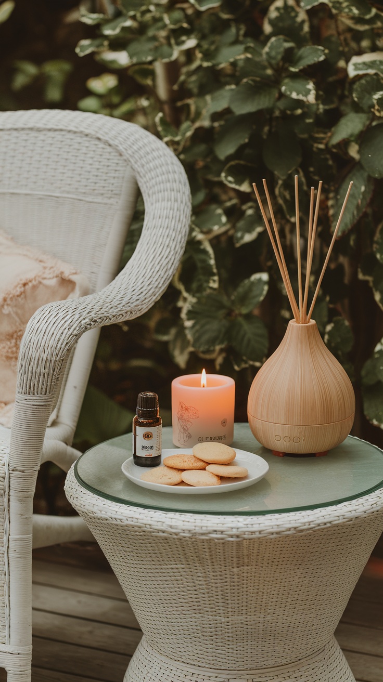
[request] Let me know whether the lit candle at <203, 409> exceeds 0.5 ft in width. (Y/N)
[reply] N
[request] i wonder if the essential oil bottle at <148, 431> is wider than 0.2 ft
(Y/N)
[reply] N
